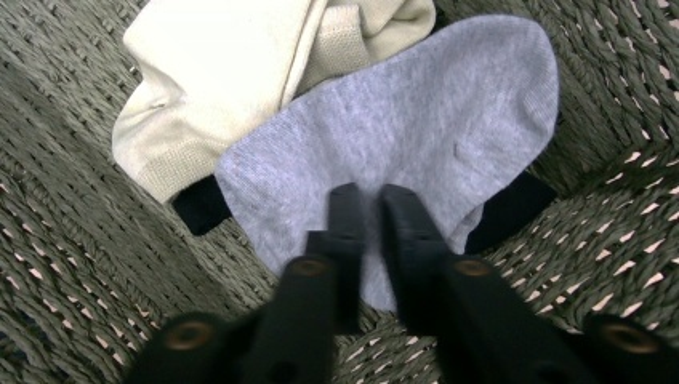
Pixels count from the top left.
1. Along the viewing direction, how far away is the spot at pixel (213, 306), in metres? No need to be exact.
0.19m, roughly.
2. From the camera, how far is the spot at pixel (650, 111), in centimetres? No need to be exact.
14cm, roughly.
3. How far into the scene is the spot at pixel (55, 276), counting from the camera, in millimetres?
164mm.
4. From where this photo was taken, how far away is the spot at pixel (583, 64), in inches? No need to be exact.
Somewhere near 6in.
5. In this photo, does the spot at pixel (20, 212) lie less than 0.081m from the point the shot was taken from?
No.
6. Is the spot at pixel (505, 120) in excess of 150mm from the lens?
No.
